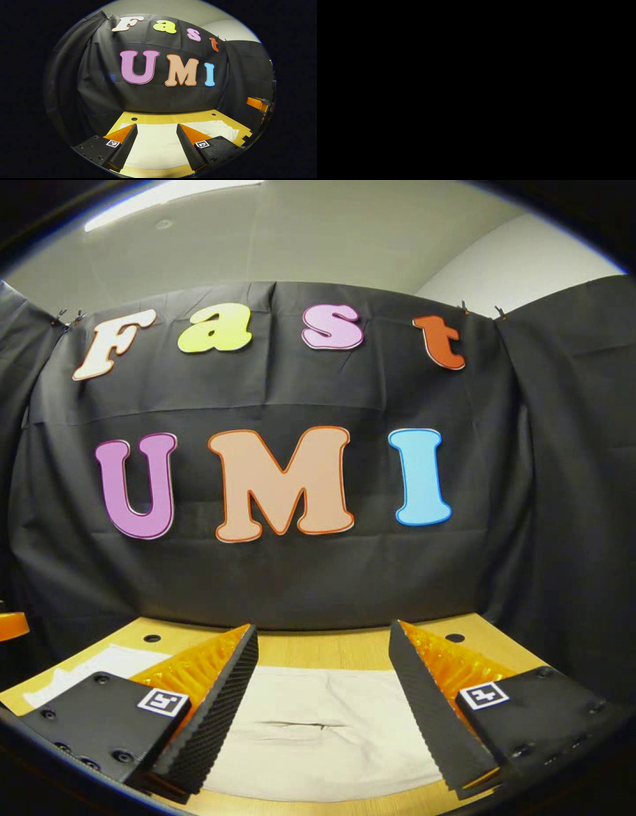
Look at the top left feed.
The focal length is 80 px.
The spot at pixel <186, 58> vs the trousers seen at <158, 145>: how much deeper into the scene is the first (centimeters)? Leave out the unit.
34.0

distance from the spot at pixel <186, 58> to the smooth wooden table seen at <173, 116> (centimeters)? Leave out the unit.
62.6

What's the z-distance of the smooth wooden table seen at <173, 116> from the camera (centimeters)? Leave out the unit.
68.2

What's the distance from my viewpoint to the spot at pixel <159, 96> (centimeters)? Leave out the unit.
69.4

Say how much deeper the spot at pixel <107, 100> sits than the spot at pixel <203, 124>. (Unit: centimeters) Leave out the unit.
9.2

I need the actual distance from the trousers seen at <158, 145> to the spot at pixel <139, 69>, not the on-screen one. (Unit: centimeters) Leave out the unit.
61.7

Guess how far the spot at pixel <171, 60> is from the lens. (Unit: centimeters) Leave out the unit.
63.0

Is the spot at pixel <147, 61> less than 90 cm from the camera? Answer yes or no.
yes

